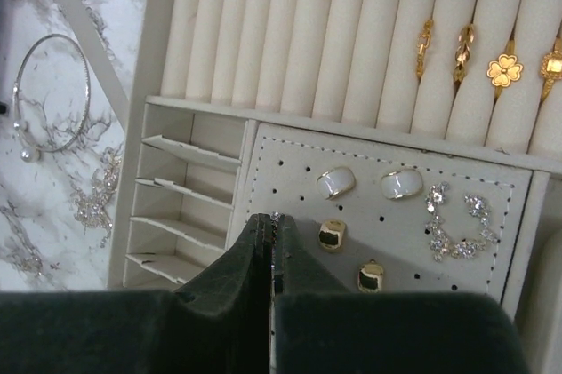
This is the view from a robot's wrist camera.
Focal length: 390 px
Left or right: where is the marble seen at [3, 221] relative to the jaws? In this image, the marble seen at [3, 221] sits on the gripper's left.
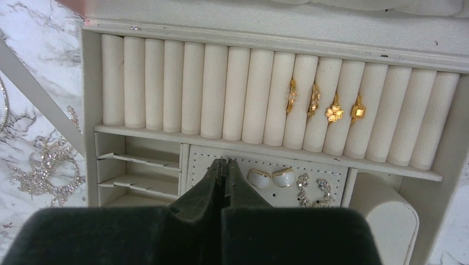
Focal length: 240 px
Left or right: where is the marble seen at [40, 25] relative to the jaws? In this image, the marble seen at [40, 25] sits on the gripper's left.
